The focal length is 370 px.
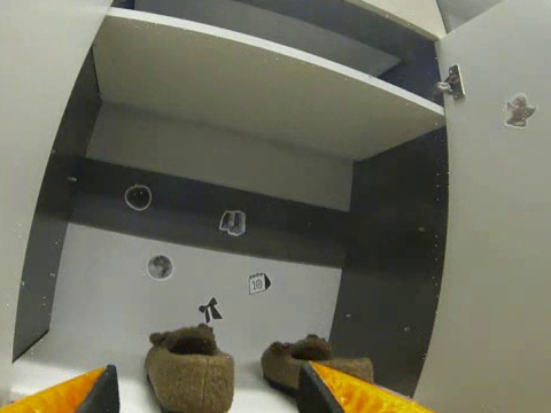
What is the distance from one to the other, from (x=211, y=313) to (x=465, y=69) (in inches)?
21.17

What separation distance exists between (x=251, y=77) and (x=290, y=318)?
16.56 inches

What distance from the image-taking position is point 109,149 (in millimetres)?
513

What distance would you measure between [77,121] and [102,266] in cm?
24.6

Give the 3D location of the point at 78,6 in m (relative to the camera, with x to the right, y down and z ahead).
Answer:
(-0.147, -0.184, 0.219)

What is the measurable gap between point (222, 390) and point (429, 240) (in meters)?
0.32

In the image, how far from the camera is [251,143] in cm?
59.2

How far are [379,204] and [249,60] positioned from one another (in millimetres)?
316

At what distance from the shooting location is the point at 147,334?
1.627 ft

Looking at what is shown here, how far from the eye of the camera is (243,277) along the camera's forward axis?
56.4 cm

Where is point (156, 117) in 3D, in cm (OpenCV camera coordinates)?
(-18.4, -16.2, 54.4)

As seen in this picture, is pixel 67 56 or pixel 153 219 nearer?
pixel 67 56

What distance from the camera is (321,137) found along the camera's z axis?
0.57 m

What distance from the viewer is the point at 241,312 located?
1.813 ft

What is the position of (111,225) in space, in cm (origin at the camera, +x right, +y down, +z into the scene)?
(-24.0, 3.2, 50.3)

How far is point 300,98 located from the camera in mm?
464

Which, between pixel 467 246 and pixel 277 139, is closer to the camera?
pixel 467 246

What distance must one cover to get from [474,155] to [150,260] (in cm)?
46.8

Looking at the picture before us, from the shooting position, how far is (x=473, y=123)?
1.269 feet

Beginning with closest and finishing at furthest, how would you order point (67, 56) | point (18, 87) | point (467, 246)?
1. point (18, 87)
2. point (67, 56)
3. point (467, 246)

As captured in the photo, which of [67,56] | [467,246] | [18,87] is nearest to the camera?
[18,87]

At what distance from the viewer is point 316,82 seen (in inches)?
16.55
